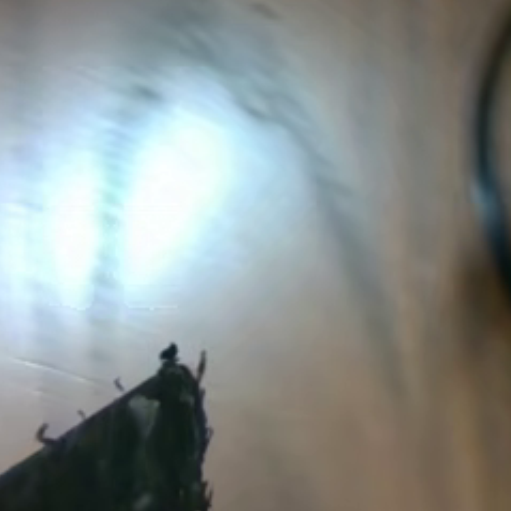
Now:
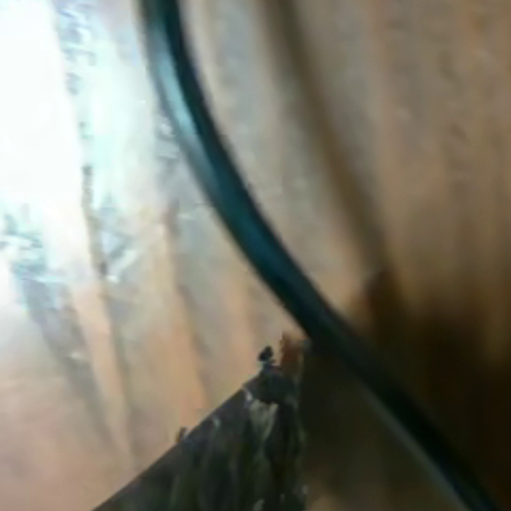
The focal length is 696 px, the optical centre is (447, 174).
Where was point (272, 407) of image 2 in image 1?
on the gripper
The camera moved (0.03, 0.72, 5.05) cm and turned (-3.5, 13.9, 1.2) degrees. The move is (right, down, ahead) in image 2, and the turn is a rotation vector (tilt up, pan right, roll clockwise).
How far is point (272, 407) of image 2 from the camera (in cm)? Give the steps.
In image 1: it moves with the camera, so can't triangulate
Estimated depth ~ 8.6 cm
